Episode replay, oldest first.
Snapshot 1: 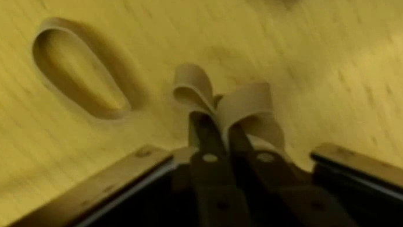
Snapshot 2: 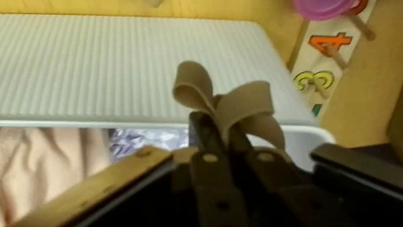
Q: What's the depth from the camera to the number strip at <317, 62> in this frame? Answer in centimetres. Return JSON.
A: {"answer_cm": 45.1}
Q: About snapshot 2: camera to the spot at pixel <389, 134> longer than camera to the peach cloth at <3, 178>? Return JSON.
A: {"answer": true}
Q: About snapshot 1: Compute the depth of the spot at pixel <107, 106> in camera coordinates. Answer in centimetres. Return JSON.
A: {"answer_cm": 19.3}
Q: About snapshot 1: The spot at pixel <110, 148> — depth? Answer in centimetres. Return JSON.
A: {"answer_cm": 20.4}
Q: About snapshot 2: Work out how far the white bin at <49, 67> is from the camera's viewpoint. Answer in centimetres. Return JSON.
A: {"answer_cm": 31.6}
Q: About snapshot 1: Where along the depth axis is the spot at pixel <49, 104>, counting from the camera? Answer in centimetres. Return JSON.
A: {"answer_cm": 18.7}
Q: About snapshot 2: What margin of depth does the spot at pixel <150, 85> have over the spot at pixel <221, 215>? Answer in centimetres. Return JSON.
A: {"answer_cm": 21.9}
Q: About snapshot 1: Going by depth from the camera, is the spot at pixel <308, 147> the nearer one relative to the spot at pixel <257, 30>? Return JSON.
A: {"answer": false}
